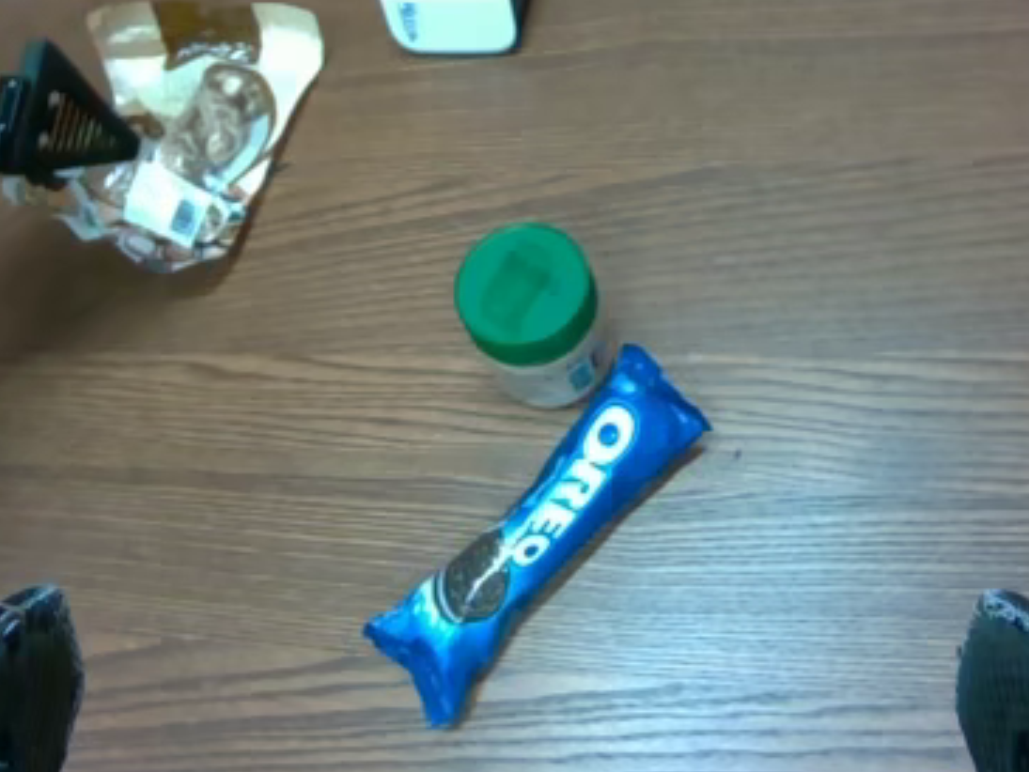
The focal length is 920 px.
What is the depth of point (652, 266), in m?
0.513
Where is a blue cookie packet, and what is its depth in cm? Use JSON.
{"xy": [444, 632], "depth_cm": 40.9}
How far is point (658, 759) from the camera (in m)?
0.399
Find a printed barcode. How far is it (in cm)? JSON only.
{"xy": [187, 218], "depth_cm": 57.6}
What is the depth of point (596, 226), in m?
0.534
